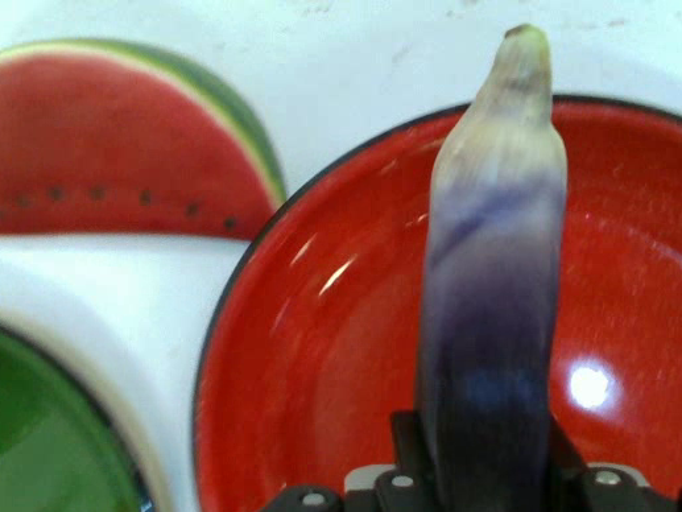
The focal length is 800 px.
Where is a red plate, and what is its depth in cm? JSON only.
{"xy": [306, 370], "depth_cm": 32.0}
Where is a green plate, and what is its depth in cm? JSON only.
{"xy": [36, 508], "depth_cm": 34.6}
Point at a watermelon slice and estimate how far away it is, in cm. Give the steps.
Position in the image: (62, 135)
Endpoints: (105, 230), (108, 39)
Apparent size = √((108 - 105)² + (230 - 39)²) = 191 px
True size ≈ 7.9 cm
Distance from the camera = focal length · true size / apparent size = 800 · 7.9 / 191 = 33.1 cm
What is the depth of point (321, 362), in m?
0.319
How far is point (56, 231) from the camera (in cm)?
34.2
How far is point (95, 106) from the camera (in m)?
0.319
